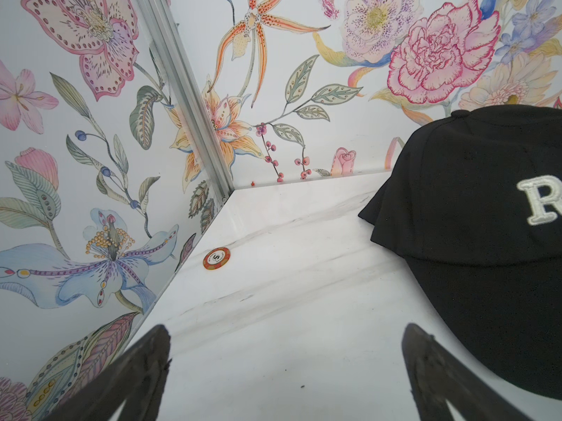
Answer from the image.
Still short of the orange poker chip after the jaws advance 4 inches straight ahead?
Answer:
Yes
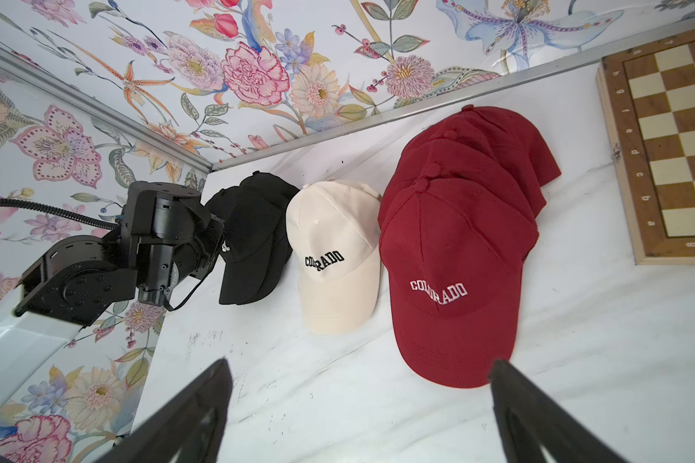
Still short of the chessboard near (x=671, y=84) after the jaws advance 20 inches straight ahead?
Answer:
No
